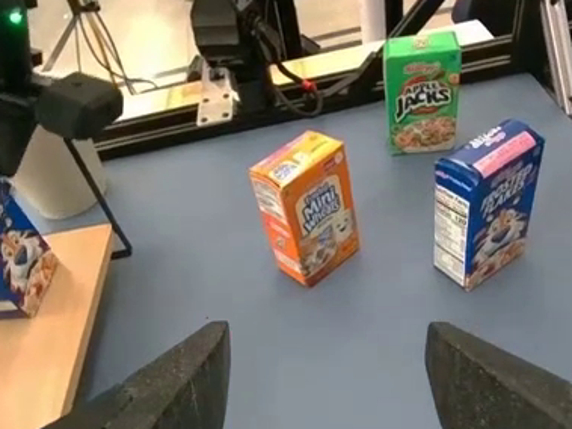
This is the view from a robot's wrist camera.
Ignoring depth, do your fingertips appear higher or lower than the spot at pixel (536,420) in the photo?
higher
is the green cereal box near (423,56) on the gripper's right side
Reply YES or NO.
YES
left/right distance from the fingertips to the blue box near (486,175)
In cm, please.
13.0 cm right
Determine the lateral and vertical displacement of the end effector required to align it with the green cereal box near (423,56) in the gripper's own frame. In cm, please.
12.5 cm right, 7.7 cm up
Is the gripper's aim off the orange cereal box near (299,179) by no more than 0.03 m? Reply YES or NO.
YES
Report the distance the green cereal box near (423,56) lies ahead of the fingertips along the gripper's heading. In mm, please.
about 421 mm
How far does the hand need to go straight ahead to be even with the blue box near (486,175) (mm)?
about 243 mm
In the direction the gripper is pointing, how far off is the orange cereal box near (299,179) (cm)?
about 28.4 cm
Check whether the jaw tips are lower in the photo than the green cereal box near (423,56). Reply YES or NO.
YES
